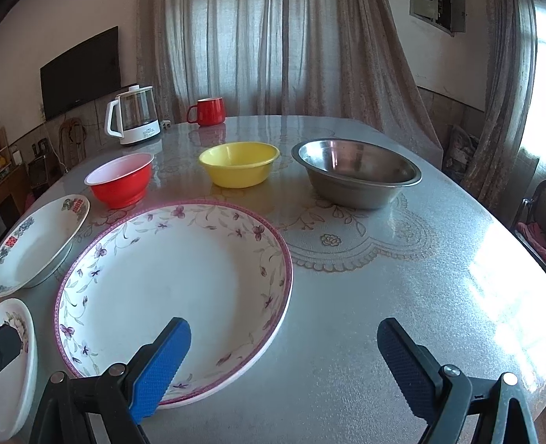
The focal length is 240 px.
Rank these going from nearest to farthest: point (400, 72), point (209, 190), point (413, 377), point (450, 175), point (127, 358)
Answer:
point (413, 377) < point (127, 358) < point (209, 190) < point (400, 72) < point (450, 175)

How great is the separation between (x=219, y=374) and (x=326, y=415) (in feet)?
0.22

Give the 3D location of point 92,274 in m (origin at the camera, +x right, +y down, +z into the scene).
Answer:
(-0.174, 0.043, 0.179)

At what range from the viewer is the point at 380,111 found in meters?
1.49

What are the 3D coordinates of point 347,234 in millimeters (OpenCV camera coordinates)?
(78, 12, 245)

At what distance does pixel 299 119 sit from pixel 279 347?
2.412 ft

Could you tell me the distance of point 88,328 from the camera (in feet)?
0.45

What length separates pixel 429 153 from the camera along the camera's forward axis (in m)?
1.63

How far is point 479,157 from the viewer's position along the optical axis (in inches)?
59.91

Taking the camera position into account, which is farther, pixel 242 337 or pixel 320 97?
pixel 320 97

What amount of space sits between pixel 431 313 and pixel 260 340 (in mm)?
142

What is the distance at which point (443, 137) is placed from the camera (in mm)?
2013

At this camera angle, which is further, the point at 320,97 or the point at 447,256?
the point at 320,97

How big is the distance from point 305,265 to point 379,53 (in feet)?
6.16

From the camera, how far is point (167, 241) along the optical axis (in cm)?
22.5

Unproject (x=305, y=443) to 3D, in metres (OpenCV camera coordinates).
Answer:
(0.017, 0.119, 0.089)

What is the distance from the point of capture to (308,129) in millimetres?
623

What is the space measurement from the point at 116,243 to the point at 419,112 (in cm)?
209.2

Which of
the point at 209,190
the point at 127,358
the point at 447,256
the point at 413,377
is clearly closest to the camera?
the point at 413,377

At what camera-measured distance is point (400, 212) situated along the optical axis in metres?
0.29

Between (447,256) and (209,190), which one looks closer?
(447,256)

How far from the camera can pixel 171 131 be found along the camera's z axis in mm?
684

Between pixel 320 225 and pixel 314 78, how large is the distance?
5.618 ft
